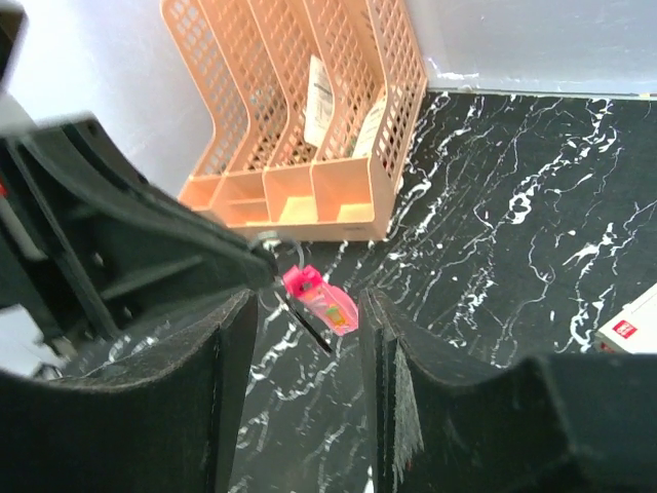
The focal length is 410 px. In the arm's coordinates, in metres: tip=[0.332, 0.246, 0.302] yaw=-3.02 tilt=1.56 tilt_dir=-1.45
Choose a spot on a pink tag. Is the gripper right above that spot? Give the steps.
Pink tag: pixel (330, 303)
Going straight down, the gripper lands at: (464, 451)
Offset right in the picture ≈ -0.018 m
Offset up in the picture ≈ 0.033 m
Picture right, in the arm's axes = (cos(yaw), sin(yaw)) = (cos(-3.02), sin(-3.02)) = (-0.993, -0.121)
Picture up, in the arm's axes = (-sin(yaw), cos(yaw)) = (0.121, -0.993)
Move = offset right × picture right + offset up × picture up = -0.018 × (-0.993, -0.121) + 0.033 × (0.121, -0.993) = (0.022, -0.031) m
New position = tip + move = (0.332, 0.246) + (0.022, -0.031) = (0.354, 0.215) m
Distance to move = √(0.022² + (-0.031)²) = 0.038 m
Lined up (within 0.02 m)? 0.038 ≥ 0.02, so no
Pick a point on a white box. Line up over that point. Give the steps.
White box: pixel (630, 333)
Going straight down, the gripper lands at: (464, 451)
Offset right in the picture ≈ 0.149 m
Offset up in the picture ≈ 0.060 m
Picture right, in the arm's axes = (cos(yaw), sin(yaw)) = (cos(-3.02), sin(-3.02)) = (-0.993, -0.121)
Picture up, in the arm's axes = (-sin(yaw), cos(yaw)) = (0.121, -0.993)
Move = offset right × picture right + offset up × picture up = 0.149 × (-0.993, -0.121) + 0.060 × (0.121, -0.993) = (-0.141, -0.078) m
New position = tip + move = (0.332, 0.246) + (-0.141, -0.078) = (0.191, 0.168) m
Distance to move = √((-0.141)² + (-0.078)²) = 0.161 m
Already lined up (within 0.02 m)? 0.161 ≥ 0.02, so no
